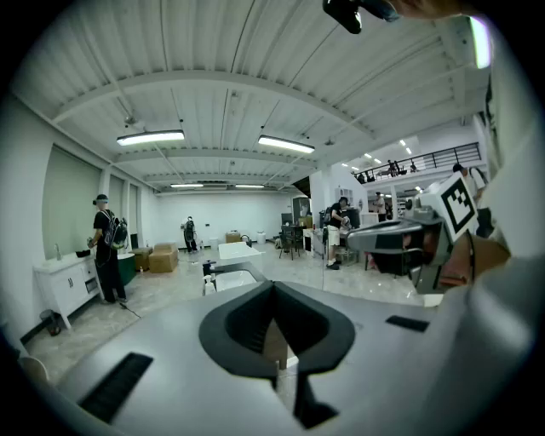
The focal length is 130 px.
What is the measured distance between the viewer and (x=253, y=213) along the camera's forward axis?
5.914 metres

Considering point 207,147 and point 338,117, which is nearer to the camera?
point 338,117

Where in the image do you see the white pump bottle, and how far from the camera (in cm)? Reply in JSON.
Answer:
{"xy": [207, 284], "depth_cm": 64.8}

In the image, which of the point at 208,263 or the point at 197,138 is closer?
the point at 208,263

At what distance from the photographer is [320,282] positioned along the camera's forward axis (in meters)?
2.270

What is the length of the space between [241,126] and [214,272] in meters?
2.478

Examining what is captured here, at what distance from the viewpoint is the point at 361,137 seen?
2349 mm

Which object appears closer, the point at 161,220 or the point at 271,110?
the point at 271,110

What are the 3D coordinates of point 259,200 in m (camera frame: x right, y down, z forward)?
(-0.610, -0.818, 5.967)

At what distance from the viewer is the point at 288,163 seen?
142.29 inches

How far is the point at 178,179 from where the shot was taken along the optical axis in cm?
391.8

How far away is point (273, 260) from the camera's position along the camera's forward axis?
3.797 meters

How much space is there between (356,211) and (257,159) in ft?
10.300

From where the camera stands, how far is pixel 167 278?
242.9 centimetres

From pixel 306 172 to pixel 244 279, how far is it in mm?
4427

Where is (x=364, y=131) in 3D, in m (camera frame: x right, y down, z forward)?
(1.899, -1.777, 2.005)

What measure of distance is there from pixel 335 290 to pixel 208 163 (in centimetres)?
450.9

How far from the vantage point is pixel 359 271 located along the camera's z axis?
2.402 m
